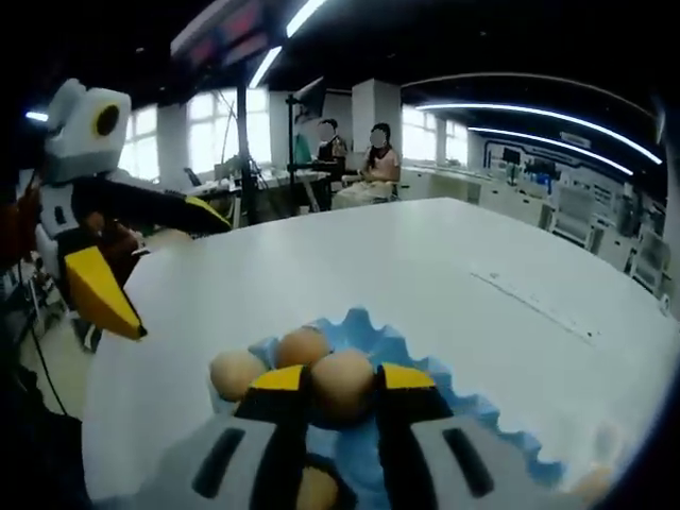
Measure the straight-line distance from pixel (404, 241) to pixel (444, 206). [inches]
approx. 17 inches

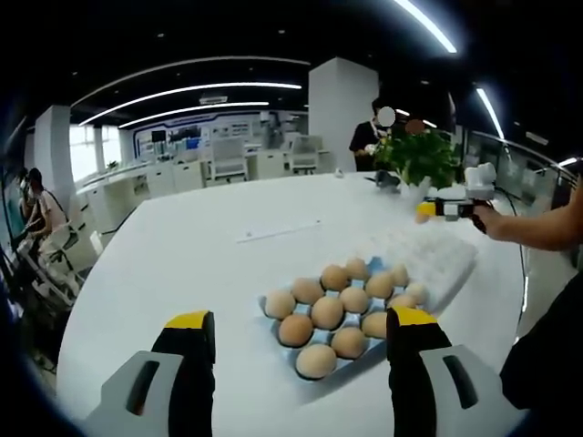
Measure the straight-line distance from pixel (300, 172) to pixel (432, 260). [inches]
approx. 104 inches

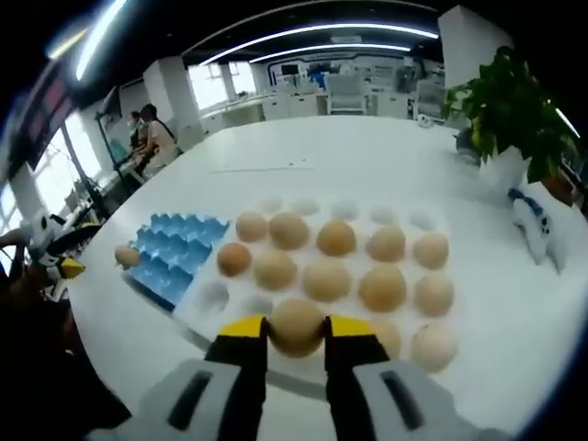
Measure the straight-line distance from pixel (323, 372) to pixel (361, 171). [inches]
approx. 14 inches

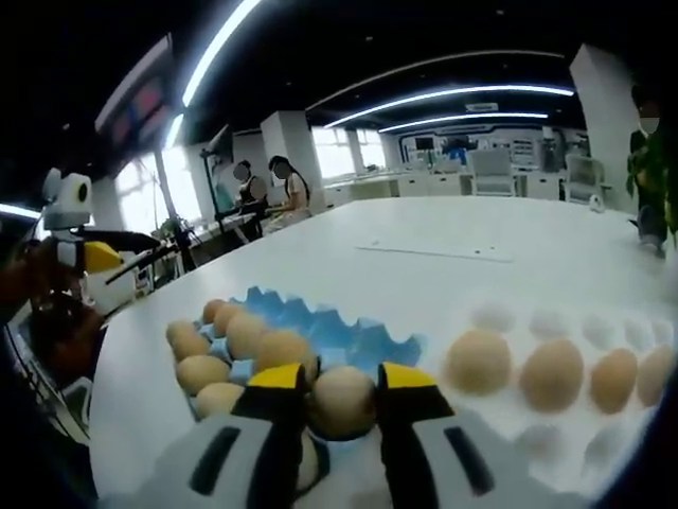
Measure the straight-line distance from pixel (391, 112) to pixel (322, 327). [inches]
approx. 264 inches

